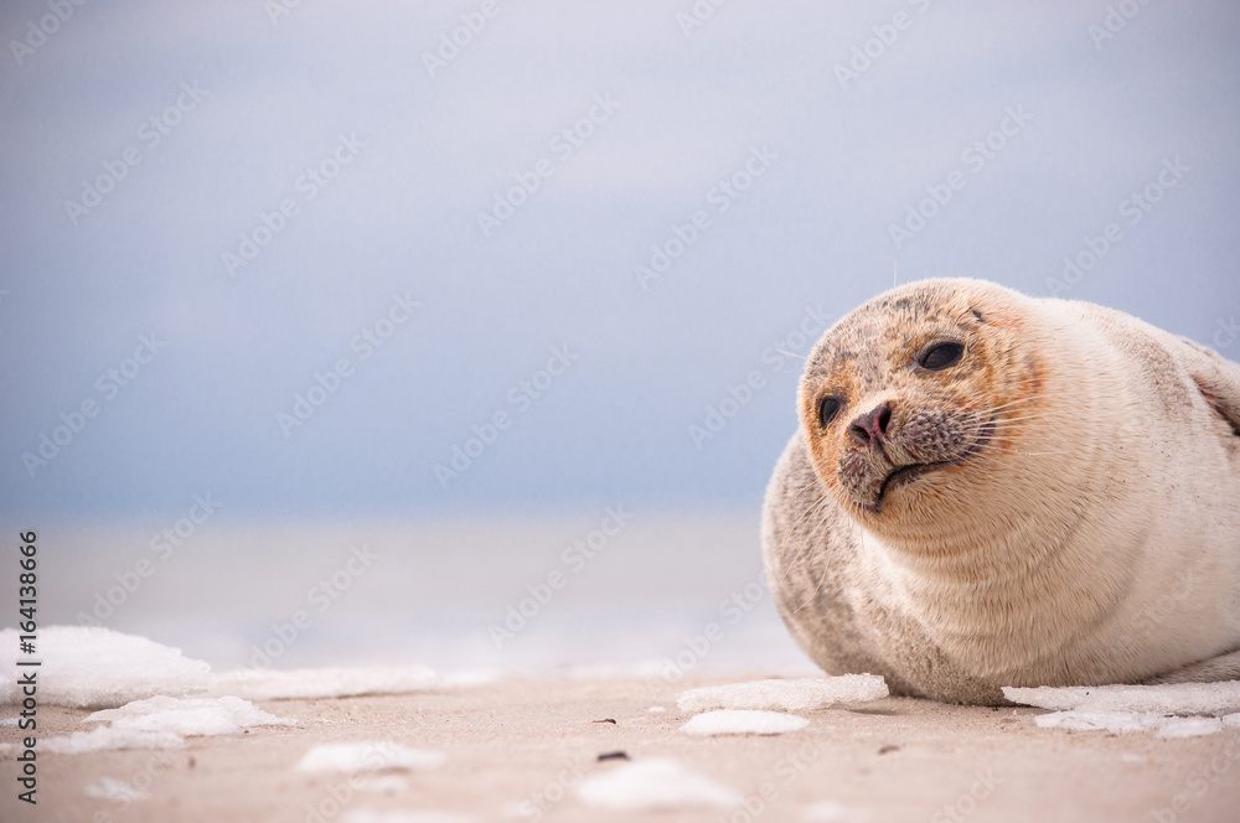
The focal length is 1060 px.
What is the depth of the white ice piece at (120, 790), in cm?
268.1
